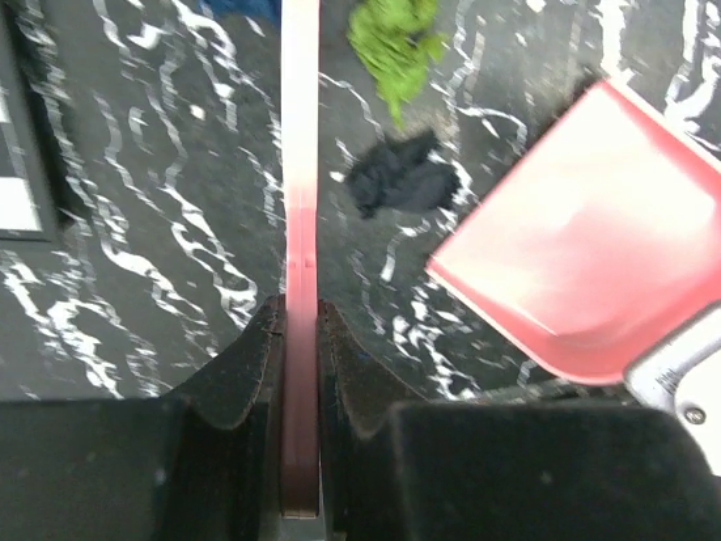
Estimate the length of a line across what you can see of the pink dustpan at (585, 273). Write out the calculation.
True size ~ 14.5 cm
Edge pixels: (518, 346), (703, 149)
Size in pixels = sqrt((703 - 518)**2 + (346 - 149)**2) = 270 px
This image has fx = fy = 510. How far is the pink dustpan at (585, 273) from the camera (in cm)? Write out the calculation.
Depth = focal length * true size / size in pixels = 510 * 14.5 / 270 = 27.4 cm
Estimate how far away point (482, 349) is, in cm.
36.2
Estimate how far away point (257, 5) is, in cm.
26.5
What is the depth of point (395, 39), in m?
0.256
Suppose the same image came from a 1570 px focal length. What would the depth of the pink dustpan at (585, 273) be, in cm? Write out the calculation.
Depth = focal length * true size / size in pixels = 1570 * 14.5 / 270 = 84.3 cm
